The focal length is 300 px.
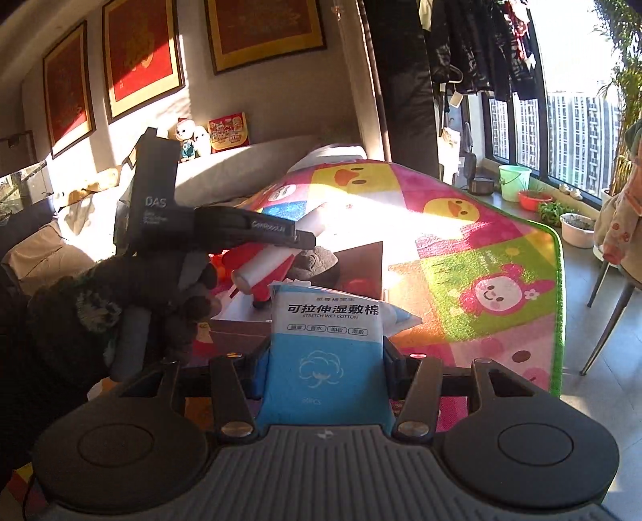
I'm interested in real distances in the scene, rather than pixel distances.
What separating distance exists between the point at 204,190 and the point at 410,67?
125.4cm

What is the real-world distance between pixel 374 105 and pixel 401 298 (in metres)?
0.944

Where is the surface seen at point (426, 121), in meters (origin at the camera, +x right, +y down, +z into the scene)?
(0.484, -0.715, 1.250)

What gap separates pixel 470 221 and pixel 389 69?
1027 mm

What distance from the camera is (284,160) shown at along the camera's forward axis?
145.4cm

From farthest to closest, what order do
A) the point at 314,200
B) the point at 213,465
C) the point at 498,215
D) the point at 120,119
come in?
the point at 120,119
the point at 314,200
the point at 498,215
the point at 213,465

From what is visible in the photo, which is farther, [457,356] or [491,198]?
[491,198]

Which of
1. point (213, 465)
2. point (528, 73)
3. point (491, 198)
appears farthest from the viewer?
point (491, 198)

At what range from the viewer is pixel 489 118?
9.867ft

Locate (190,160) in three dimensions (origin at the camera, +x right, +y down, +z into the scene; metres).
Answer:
(-0.841, -0.685, 1.642)

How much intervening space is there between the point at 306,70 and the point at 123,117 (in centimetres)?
134.5

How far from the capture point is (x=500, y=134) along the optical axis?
290.0cm

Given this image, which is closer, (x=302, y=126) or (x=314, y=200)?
(x=314, y=200)

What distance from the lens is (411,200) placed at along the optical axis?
0.573 m

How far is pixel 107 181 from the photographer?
1.601m

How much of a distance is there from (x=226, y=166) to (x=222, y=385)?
1634 mm

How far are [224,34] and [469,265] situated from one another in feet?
6.053

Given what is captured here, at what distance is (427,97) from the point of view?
47.04 inches

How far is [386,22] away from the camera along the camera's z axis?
3.263 feet

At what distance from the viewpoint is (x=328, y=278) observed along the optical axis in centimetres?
42.0

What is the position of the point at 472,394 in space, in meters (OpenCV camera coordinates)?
(0.042, 0.035, 0.072)

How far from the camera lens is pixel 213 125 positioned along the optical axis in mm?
1569

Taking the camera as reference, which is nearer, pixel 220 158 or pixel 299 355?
pixel 299 355
